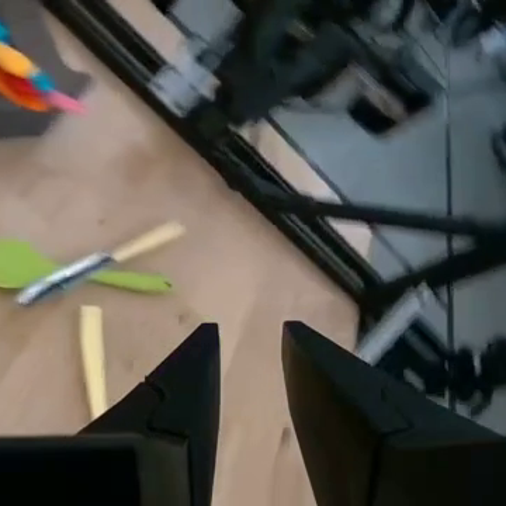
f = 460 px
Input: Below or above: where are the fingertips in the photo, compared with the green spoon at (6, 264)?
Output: Below
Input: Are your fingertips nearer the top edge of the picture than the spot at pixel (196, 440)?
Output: Yes
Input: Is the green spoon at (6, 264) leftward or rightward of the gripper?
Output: Left
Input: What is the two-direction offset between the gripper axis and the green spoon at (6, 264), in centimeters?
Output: 17.5 centimeters to the left, then 7.8 centimeters down
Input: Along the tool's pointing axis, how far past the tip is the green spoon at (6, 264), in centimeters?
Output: Approx. 25.2 centimeters
